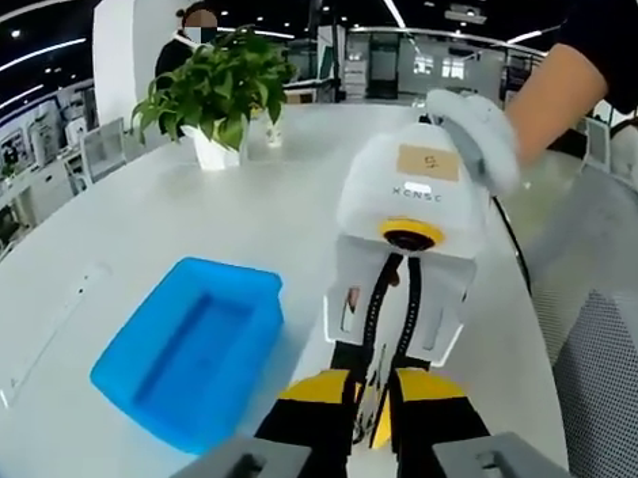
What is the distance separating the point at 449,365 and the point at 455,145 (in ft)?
0.60

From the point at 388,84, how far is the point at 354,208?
20.162ft

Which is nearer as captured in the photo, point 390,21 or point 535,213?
point 535,213

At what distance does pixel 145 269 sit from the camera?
356 millimetres

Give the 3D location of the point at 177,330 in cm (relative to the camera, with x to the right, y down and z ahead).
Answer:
(-14.9, 9.1, 25.9)

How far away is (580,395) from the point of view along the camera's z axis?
5.72 inches

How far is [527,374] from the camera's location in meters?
0.18

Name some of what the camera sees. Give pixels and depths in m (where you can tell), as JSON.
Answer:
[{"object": "mesh chair", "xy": [635, 390]}, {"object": "potted plant", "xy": [216, 83], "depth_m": 0.483}]

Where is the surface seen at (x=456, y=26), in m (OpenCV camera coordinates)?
(2.549, -4.376, 4.122)

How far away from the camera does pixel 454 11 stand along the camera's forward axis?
3.74 metres

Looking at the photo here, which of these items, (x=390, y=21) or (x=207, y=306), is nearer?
(x=207, y=306)

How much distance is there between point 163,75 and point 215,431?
2.350ft

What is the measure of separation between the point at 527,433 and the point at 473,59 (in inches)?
251.59

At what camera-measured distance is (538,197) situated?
7.265 feet

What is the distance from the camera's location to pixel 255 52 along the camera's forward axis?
53.9cm

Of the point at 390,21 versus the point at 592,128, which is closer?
the point at 592,128

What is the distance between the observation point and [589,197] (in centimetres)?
21.2

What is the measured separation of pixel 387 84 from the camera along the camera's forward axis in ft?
17.08
